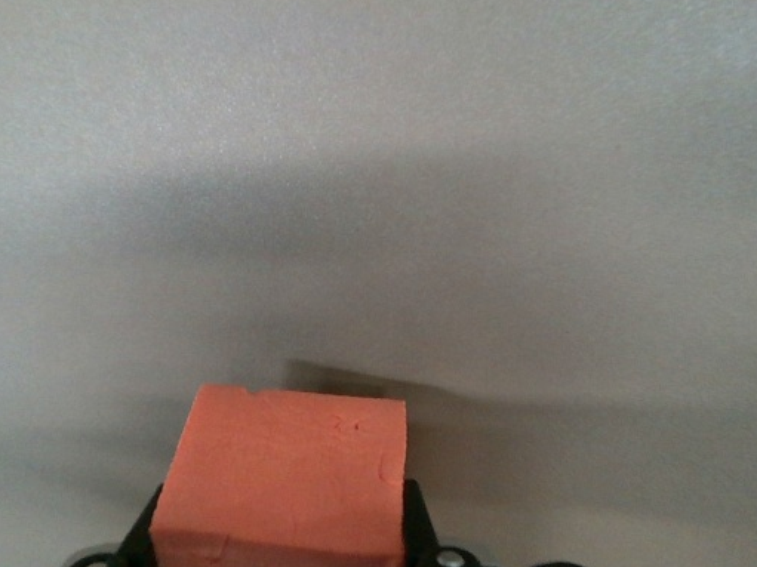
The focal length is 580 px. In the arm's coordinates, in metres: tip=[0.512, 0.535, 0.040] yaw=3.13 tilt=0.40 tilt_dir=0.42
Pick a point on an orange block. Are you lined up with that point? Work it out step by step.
Orange block: pixel (279, 518)
Where the gripper would land: (288, 508)
Error right in the picture ≈ 0.013 m
Error up in the picture ≈ 0.022 m
Picture right, in the arm's axes = (cos(yaw), sin(yaw)) = (cos(3.13), sin(3.13)) = (-1.000, 0.012)
Picture up, in the arm's axes = (-sin(yaw), cos(yaw)) = (-0.012, -1.000)
Move = error right · picture right + error up · picture up = 0.013 · (-1.000, 0.012) + 0.022 · (-0.012, -1.000) = (-0.013, -0.022) m
Goal = tip + move = (0.512, 0.535) + (-0.013, -0.022) = (0.499, 0.513) m
Length of the move = √((-0.013)² + (-0.022)²) = 0.026 m
Lined up (within 0.02 m)? 0.026 ≥ 0.02, so no
